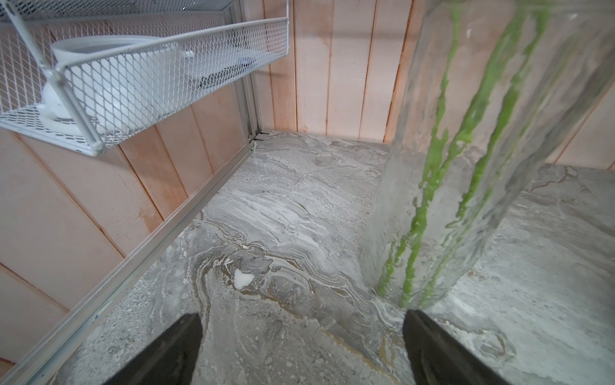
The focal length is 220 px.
lens-to-surface at (500, 46) distance ... 0.078 m
range to the surface at (286, 143) ... 0.424 m
closest between the surface at (517, 287) and the surface at (324, 79) ... the surface at (517, 287)
the surface at (539, 286) depth from viewpoint ... 0.200 m
point-to-point distance the surface at (292, 265)–the surface at (500, 46) ... 0.207 m
the surface at (397, 326) depth estimate ... 0.179 m
depth of the surface at (292, 265) ... 0.226 m
3D dist the surface at (397, 326) to the surface at (286, 143) ... 0.333 m
